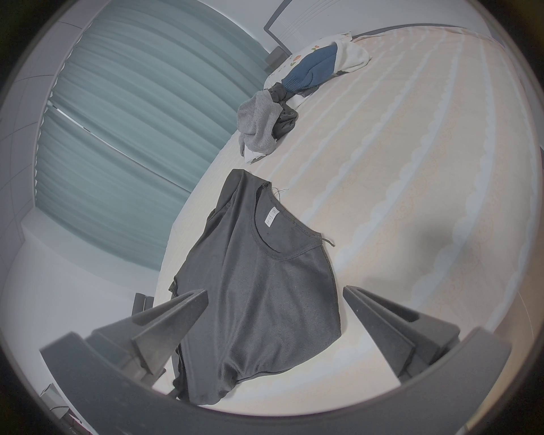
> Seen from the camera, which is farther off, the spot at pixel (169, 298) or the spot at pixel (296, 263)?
The spot at pixel (169, 298)
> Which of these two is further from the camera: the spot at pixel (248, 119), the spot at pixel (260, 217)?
The spot at pixel (248, 119)
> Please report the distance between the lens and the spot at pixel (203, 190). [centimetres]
Approx. 80.0 cm
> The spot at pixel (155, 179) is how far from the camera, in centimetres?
Approx. 129.8 cm
